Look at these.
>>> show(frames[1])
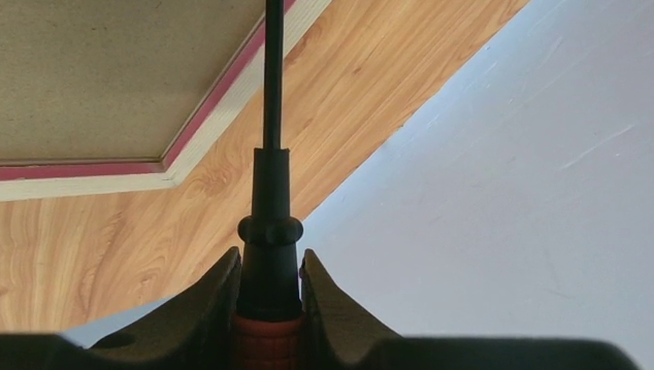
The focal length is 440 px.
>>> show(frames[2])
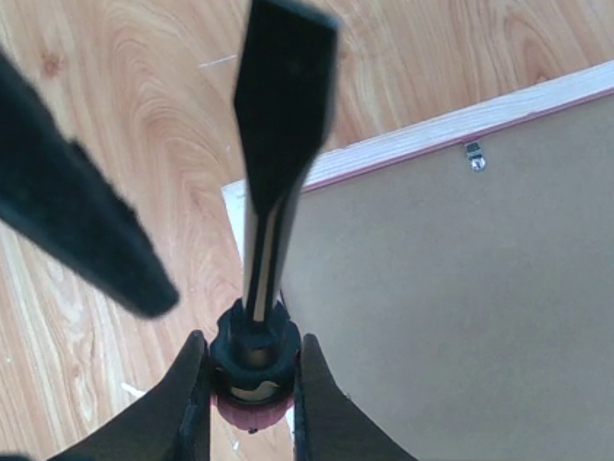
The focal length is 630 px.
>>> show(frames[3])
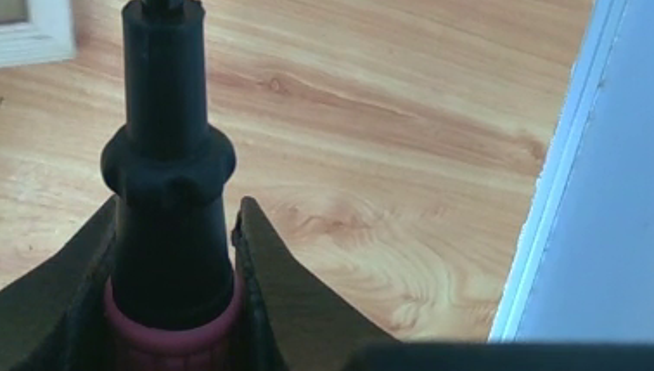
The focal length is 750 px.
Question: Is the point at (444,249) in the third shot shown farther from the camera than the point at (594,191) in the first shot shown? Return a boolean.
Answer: true

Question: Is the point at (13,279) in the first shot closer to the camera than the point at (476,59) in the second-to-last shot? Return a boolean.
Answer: true

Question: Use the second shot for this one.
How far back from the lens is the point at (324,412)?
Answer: 95 millimeters

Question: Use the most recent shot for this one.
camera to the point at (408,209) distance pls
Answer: 353 millimeters

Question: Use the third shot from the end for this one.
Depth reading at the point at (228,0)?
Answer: 134 millimeters

